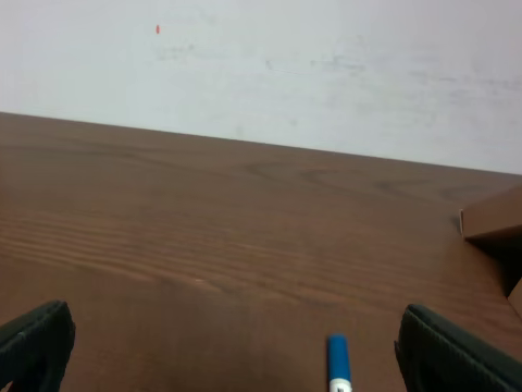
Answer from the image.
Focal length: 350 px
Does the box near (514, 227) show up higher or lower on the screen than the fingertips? higher
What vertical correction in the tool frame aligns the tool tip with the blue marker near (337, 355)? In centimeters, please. down 15.3
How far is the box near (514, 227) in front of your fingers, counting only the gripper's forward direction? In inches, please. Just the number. 8.9
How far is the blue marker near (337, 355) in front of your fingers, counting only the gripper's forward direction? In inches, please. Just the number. 4.6
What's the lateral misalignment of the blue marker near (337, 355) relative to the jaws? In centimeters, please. right 8.0
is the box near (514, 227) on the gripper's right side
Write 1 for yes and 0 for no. 1
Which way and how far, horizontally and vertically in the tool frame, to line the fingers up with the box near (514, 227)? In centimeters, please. right 27.8, then down 10.6
